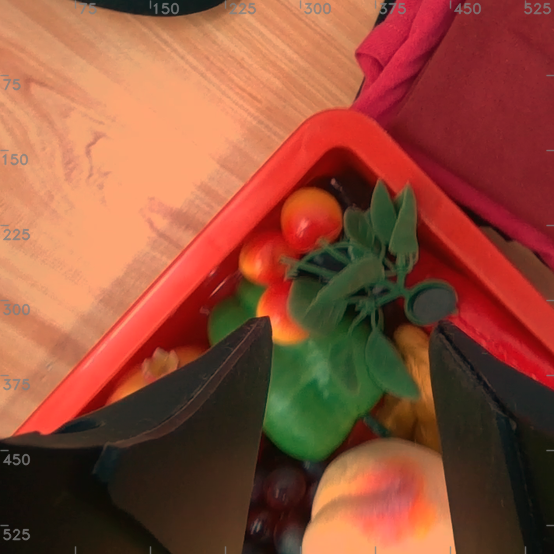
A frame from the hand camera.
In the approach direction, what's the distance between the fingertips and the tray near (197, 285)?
About 3.9 centimeters
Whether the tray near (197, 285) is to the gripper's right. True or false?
False
